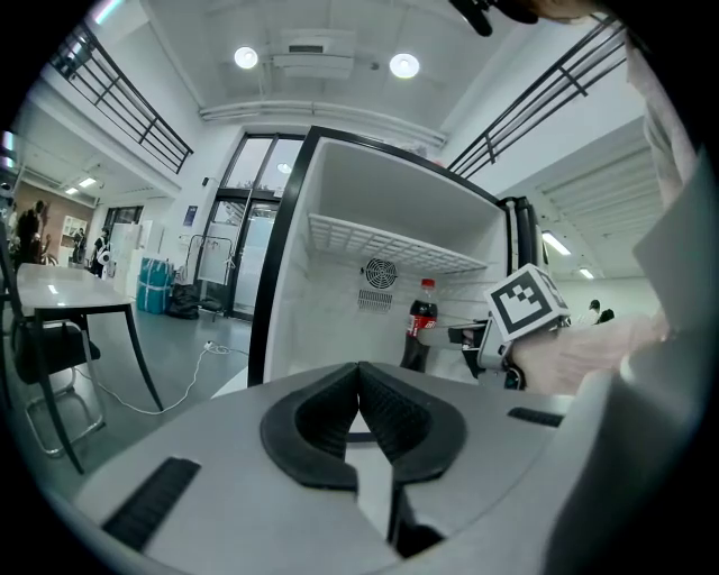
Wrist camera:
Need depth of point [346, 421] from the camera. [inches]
3.4in

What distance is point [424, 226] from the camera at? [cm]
38.6cm

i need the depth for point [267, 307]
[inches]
7.4in

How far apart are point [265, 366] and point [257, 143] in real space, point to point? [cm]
514.6cm

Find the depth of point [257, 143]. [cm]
311.0cm

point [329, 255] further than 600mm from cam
nope

